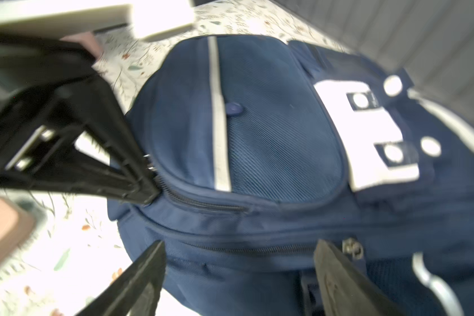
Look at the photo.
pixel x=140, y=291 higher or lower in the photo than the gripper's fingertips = lower
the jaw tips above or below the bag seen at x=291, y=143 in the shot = below
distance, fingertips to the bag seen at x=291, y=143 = 9cm
